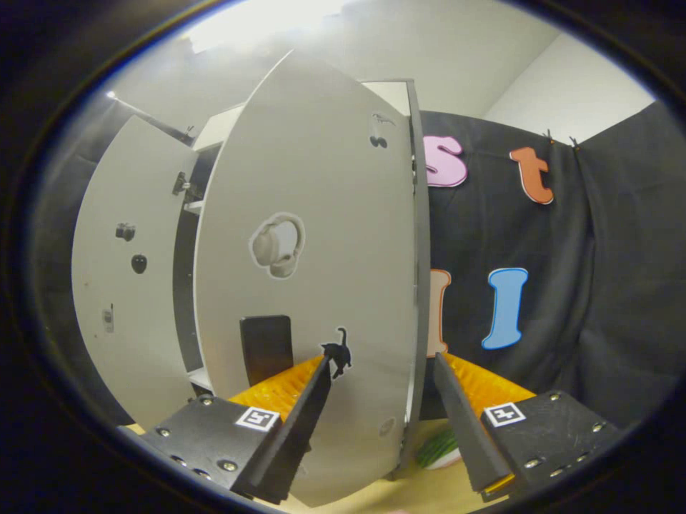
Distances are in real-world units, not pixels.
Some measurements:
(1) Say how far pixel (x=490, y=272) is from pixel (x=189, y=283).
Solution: 33.2 inches
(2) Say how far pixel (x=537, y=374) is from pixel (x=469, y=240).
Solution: 26.7 inches
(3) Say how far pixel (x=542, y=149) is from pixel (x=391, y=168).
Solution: 35.3 inches
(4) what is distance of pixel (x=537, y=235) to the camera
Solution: 22.5 inches
